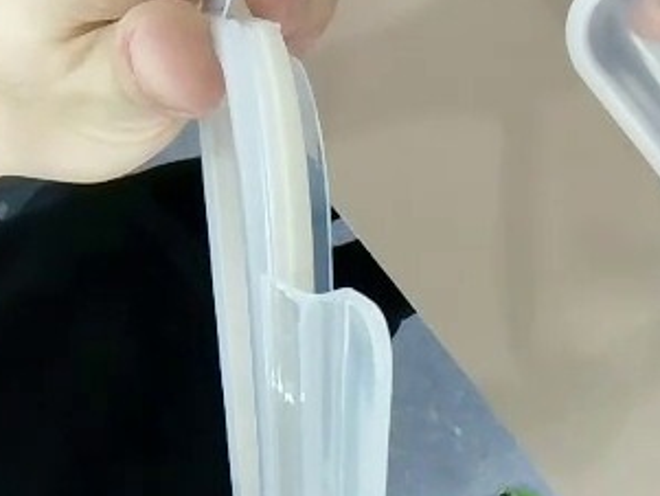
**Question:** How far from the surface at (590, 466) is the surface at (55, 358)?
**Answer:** 14.5 in or so.

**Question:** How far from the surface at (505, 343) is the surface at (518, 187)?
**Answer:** 4.2 in or so.

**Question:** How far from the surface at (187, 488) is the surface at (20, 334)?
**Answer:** 6.2 in or so.

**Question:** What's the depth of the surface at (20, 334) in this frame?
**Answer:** It's about 19.6 in away.

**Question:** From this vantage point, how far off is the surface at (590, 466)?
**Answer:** 19.9 in.

